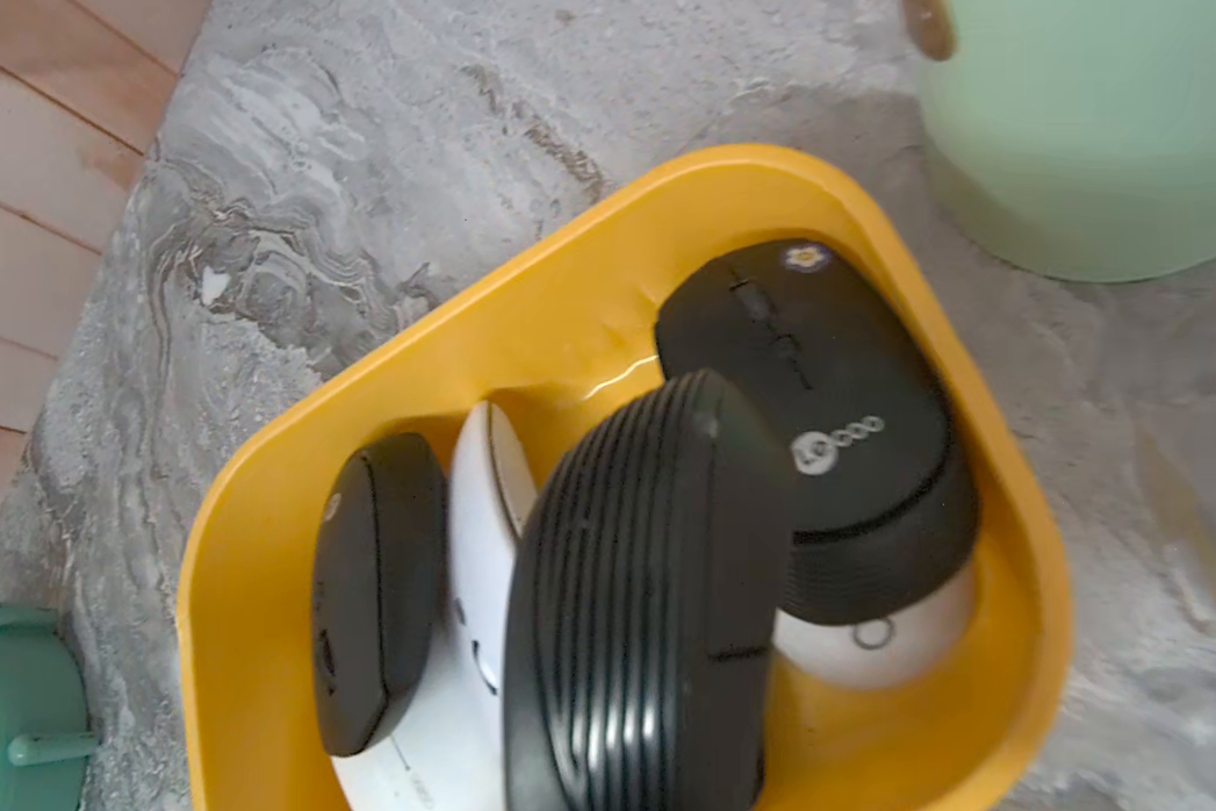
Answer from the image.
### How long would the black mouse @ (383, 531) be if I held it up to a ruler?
Best guess, 9.0 cm.

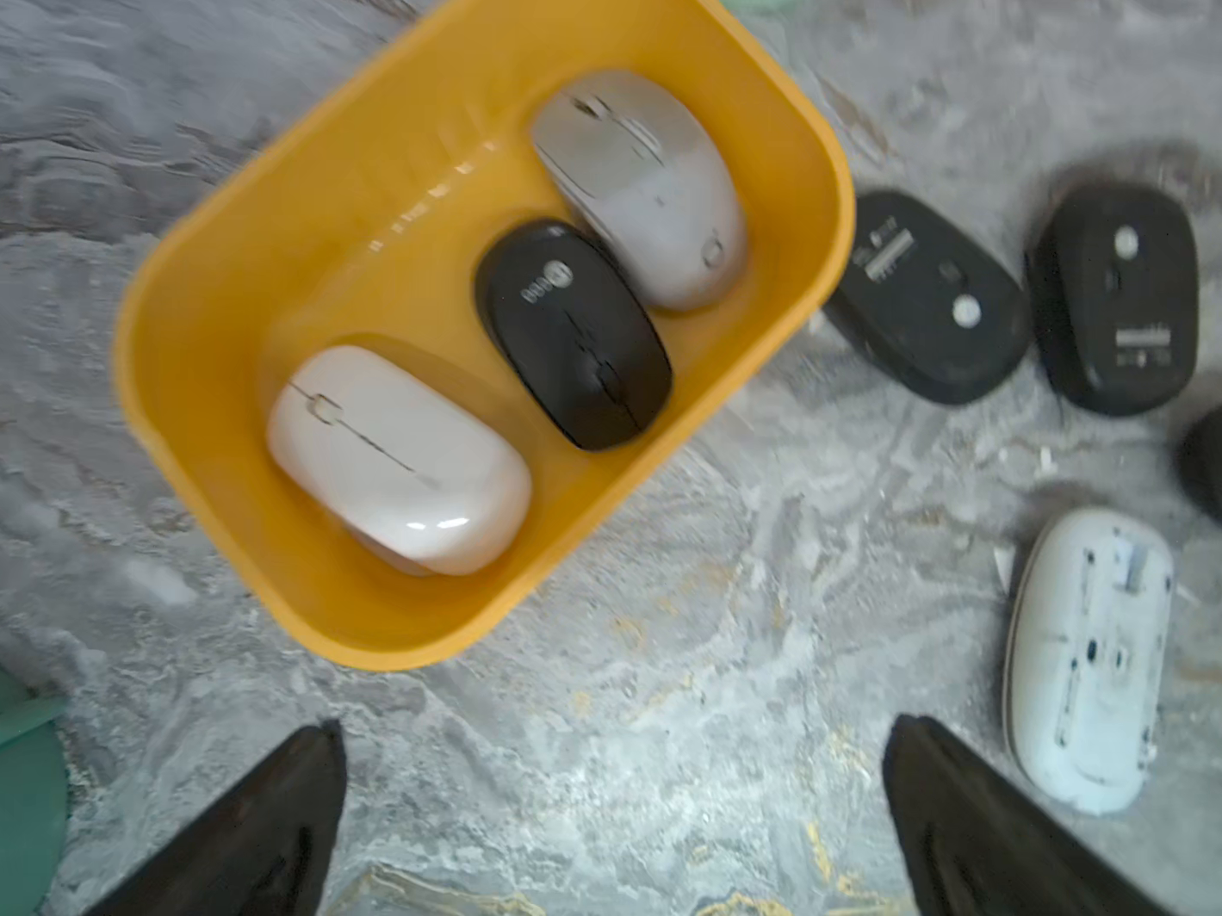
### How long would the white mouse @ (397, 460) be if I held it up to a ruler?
Best guess, 10.8 cm.

